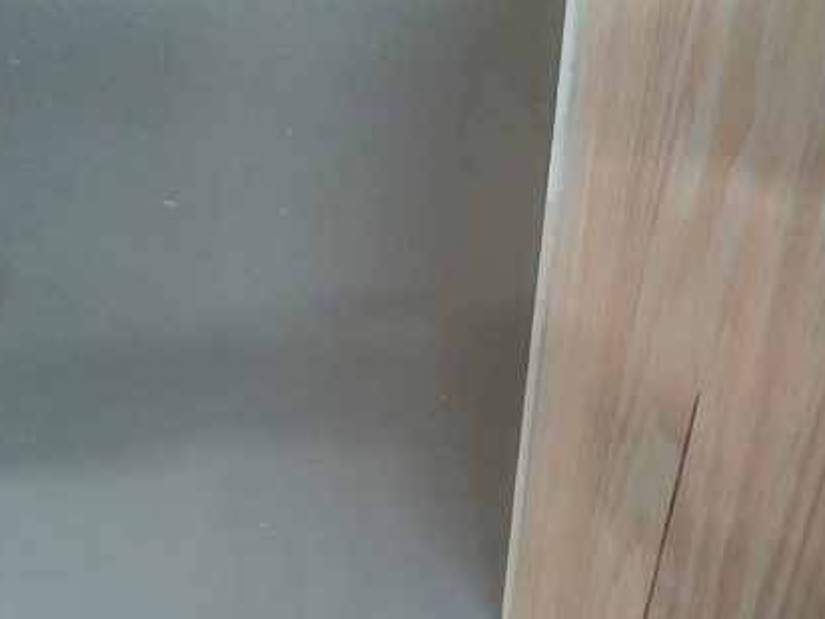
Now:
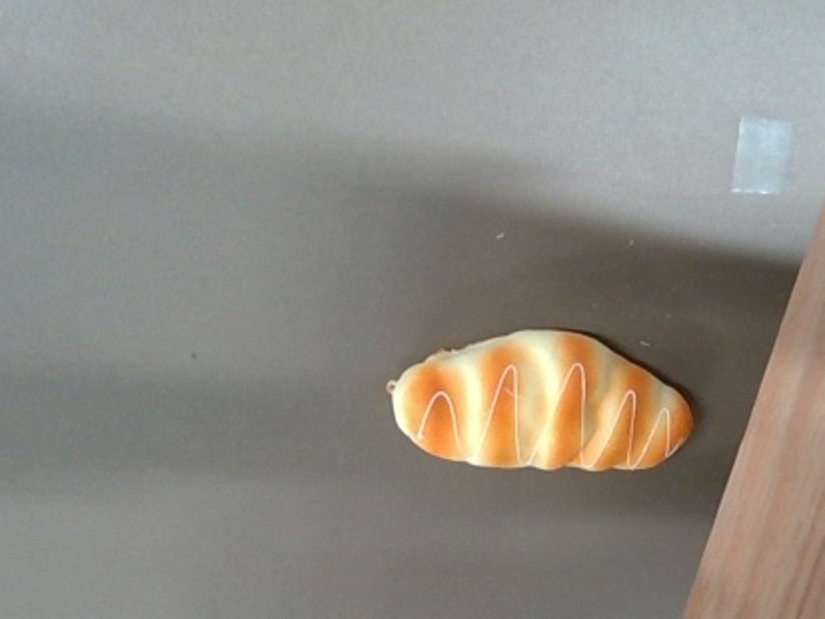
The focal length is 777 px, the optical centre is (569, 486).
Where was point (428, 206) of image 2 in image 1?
out of view
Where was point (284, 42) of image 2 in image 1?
out of view
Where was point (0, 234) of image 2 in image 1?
out of view
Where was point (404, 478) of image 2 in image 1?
out of view
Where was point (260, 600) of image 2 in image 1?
out of view
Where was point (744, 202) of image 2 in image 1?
out of view
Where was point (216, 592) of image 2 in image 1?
out of view
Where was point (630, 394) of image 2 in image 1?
out of view
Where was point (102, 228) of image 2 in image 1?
out of view
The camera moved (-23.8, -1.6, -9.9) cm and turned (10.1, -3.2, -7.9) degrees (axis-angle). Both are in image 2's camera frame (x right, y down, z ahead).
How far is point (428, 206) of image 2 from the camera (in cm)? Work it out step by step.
In image 1: out of view, so can't triangulate
Depth ≈ 31.5 cm
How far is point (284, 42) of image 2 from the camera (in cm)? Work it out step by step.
In image 1: out of view, so can't triangulate
Depth ≈ 28.1 cm
